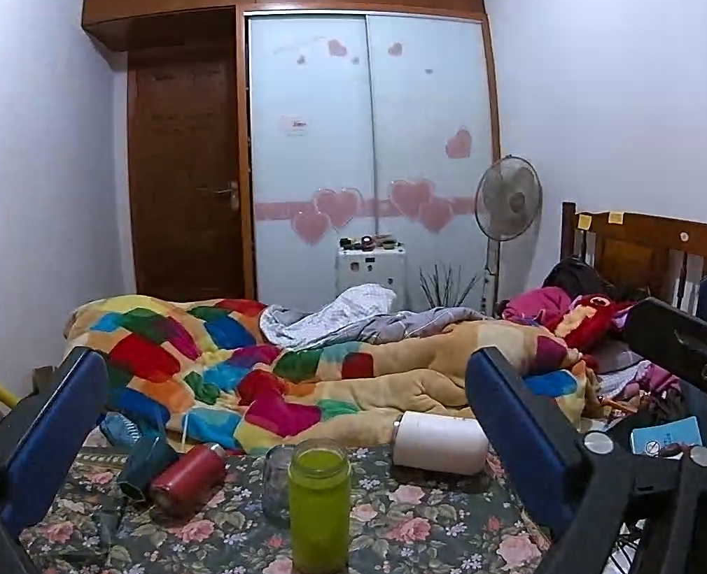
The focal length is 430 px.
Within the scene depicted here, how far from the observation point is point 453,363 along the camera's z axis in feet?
3.248

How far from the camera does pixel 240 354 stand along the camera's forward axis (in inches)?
45.96

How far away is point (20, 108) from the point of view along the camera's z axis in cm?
139.0

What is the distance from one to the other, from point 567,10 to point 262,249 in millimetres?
2066

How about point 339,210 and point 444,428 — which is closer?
point 444,428

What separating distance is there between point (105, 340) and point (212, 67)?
2.421 m

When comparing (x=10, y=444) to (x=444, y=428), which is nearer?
(x=10, y=444)

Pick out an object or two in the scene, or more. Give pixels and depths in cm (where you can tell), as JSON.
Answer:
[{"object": "red cup", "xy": [188, 479], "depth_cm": 50.4}, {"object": "clear glass", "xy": [276, 485]}, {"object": "green cup", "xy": [319, 506], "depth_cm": 37.8}, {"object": "teal cup", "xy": [144, 468], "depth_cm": 50.2}, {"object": "colourful patchwork quilt", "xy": [286, 373]}, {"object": "wooden headboard", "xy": [706, 247]}]

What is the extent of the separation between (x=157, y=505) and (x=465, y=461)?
42.6 cm

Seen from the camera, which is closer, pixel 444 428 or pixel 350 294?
pixel 444 428

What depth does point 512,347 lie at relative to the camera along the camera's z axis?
3.224ft

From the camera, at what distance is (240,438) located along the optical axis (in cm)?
80.8

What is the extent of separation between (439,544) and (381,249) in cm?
182.0

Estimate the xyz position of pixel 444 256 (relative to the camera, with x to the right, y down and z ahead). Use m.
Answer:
(0.553, -0.176, 2.559)

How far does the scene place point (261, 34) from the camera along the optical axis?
6.969 ft

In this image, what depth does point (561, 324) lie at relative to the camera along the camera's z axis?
127.1cm

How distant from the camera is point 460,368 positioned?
0.976 meters

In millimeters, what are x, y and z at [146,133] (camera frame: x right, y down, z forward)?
(-1463, -1078, 2673)
